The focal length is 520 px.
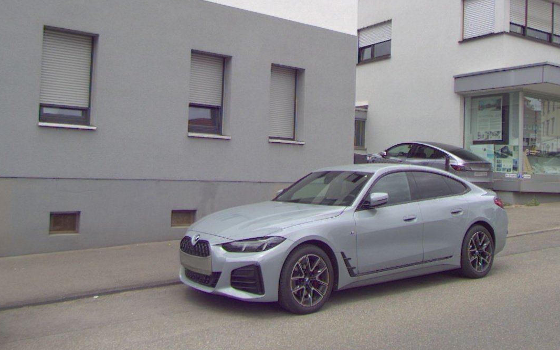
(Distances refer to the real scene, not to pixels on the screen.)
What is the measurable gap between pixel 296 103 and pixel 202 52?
7.50 ft

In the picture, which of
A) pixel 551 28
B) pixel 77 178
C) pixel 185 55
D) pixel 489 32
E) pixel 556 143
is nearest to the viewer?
pixel 77 178

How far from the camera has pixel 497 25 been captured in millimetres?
16303

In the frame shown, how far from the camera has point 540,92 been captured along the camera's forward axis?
17.6 metres

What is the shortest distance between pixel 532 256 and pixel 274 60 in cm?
558

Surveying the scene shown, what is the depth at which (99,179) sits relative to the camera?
825 cm

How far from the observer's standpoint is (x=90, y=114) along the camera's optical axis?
8.13 meters

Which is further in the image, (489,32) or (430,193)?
(489,32)

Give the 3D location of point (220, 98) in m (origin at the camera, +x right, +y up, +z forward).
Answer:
(-1.15, 1.41, 9.77)

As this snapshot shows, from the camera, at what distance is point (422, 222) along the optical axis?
638 cm

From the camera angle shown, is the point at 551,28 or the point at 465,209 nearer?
the point at 465,209

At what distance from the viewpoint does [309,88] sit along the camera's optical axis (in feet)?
35.4

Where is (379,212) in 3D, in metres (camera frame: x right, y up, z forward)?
(1.11, -0.40, 5.98)

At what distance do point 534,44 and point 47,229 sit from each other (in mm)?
15741

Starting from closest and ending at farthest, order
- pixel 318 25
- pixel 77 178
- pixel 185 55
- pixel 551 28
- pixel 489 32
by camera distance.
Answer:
pixel 77 178, pixel 185 55, pixel 318 25, pixel 489 32, pixel 551 28

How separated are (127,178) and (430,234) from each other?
4.87 meters

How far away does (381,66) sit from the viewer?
2018 cm

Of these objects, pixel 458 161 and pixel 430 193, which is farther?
pixel 458 161

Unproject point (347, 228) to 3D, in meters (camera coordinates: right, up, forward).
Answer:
(0.71, -0.55, 5.69)

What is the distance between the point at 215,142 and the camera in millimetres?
9473

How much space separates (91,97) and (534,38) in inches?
577

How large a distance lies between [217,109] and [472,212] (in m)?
4.93

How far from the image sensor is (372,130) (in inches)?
807
